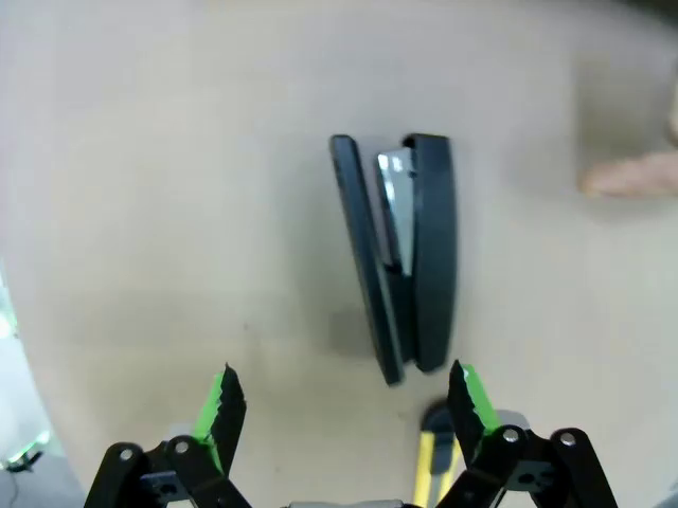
Check the photo: how much farther is point x=423, y=454 than point x=302, y=58?
[A] 42 millimeters
[B] 70 millimeters
[C] 25 millimeters
[D] 117 millimeters
=> A
what is distance between point x=517, y=265 and point x=212, y=326
[A] 544 millimeters
[B] 960 millimeters
[C] 174 millimeters
[D] 308 millimeters
=> C
Would point x=517, y=265 be more than 100 millimeters from the camera in this shot?
[A] Yes
[B] No
=> A
Camera-to-point x=641, y=64 range?
[A] 388 millimeters
[B] 1871 millimeters
[C] 177 millimeters
[D] 852 millimeters
=> C
how far away is point x=212, y=326 from the camera in this shot
[A] 205 millimeters
[B] 1822 millimeters
[C] 880 millimeters
[D] 425 millimeters
=> A
